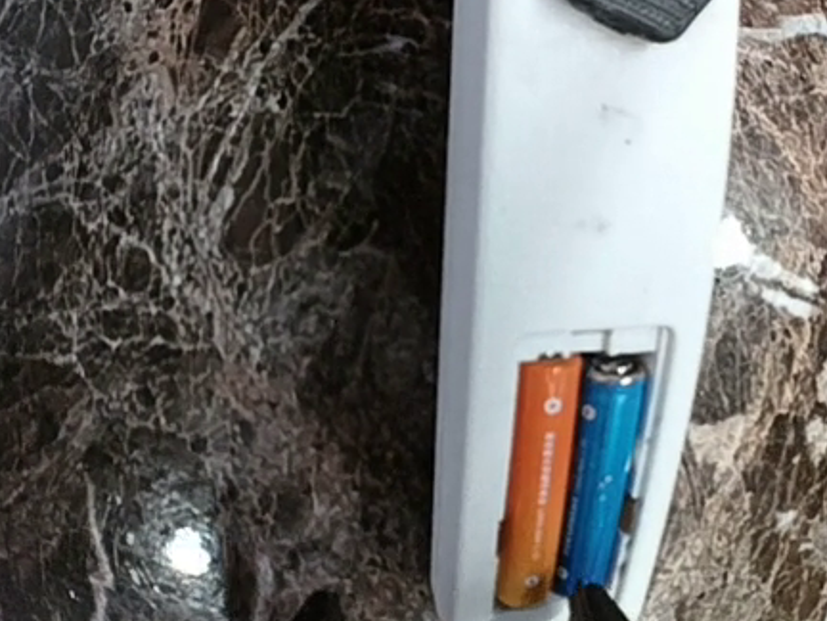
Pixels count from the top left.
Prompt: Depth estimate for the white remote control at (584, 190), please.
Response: 3.1 in

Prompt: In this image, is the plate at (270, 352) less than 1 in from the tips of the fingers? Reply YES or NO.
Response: plate not found

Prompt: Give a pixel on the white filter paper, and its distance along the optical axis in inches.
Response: no white filter paper visible

